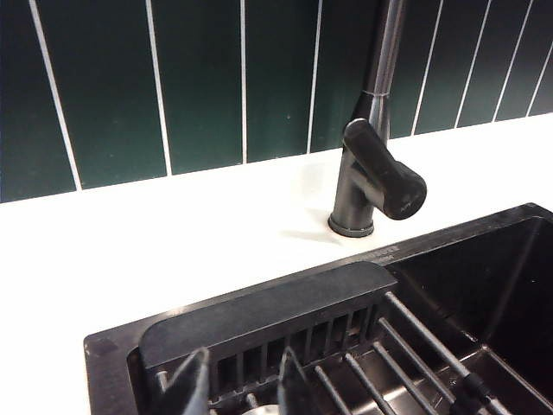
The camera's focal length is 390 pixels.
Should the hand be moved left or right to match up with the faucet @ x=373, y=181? Right.
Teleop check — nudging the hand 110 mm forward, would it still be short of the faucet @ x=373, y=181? Yes.
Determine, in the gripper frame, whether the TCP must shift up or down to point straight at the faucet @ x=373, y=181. Down.
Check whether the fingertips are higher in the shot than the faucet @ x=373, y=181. No.
